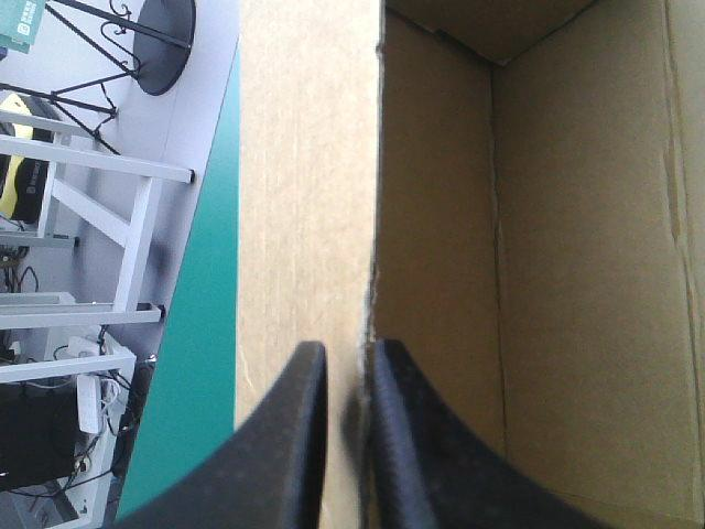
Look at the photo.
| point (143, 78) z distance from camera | 7.1 feet |
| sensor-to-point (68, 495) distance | 7.4 feet |
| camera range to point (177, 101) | 6.6 feet |
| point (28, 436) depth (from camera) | 7.1 feet |
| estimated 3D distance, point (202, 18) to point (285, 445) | 7.0 feet |
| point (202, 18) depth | 6.5 feet |
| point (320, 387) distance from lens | 0.3 feet |
